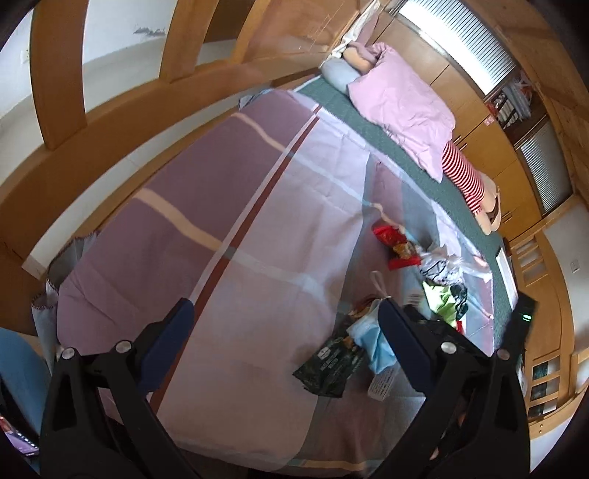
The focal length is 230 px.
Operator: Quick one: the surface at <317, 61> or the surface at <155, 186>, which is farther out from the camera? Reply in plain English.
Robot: The surface at <317, 61> is the farther one.
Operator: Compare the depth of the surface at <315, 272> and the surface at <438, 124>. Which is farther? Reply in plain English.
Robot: The surface at <438, 124> sits farther back.
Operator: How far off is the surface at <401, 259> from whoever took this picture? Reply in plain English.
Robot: Roughly 328 millimeters from the viewpoint.
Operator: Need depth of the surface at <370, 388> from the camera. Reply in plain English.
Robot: I'd say 219 millimeters.
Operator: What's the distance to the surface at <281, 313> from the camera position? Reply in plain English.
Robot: The surface at <281, 313> sits about 222 millimeters away.
